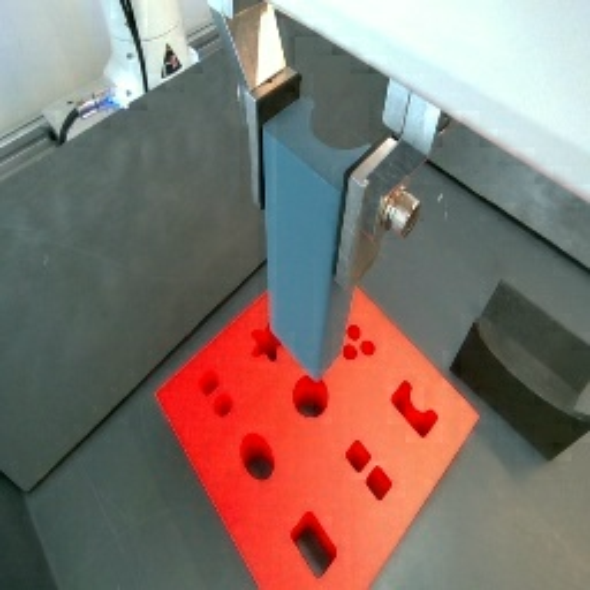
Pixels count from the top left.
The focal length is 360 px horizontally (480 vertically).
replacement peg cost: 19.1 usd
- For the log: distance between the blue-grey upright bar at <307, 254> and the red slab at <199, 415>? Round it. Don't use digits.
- Twenty-five centimetres
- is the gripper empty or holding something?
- holding something
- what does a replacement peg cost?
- 19.1 usd
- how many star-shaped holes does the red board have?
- just one
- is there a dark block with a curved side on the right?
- yes, there's a dark block with a curved side over on the right.
